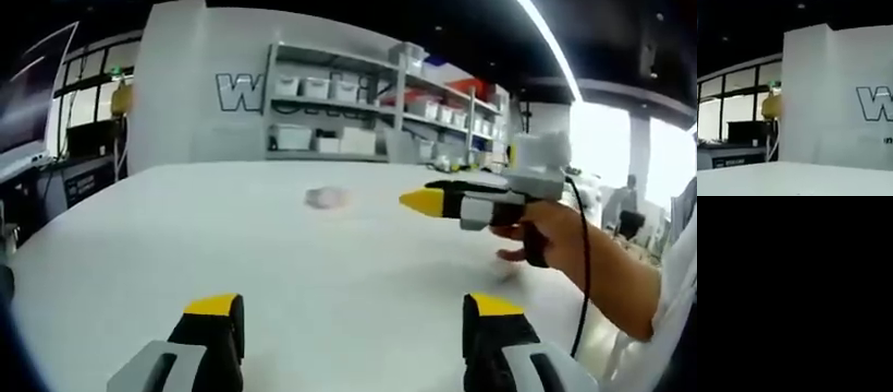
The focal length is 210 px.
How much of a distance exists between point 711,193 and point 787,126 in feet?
8.26

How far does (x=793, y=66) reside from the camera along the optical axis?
3.13 metres

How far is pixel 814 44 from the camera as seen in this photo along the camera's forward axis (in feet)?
10.03

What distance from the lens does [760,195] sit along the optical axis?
1.539ft

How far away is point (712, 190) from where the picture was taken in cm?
48.8

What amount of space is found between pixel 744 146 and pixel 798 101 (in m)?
0.98

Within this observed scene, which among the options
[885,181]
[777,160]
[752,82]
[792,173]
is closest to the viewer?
[885,181]

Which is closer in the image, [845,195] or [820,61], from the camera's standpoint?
[845,195]

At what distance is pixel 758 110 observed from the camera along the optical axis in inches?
163.06

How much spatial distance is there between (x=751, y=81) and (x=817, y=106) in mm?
2001

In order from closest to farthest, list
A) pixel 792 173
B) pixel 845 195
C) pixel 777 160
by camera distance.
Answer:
pixel 845 195 → pixel 792 173 → pixel 777 160

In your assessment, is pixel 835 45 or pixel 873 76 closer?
pixel 873 76

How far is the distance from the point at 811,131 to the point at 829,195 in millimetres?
2346

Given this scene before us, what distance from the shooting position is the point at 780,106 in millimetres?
2882

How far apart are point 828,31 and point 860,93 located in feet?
3.51

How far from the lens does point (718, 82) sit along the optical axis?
15.917ft

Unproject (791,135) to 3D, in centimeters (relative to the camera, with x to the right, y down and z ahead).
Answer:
(-4.7, 53.2, 290.9)

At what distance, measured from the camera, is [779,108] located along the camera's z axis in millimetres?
2867

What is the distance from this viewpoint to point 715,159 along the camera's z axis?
217.7 cm

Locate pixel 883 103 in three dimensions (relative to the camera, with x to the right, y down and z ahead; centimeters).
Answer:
(117.6, 2.5, 262.1)

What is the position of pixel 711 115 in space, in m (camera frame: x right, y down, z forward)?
(-2.014, 0.342, 4.754)

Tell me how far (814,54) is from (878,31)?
104.5 centimetres

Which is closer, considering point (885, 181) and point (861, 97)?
point (885, 181)
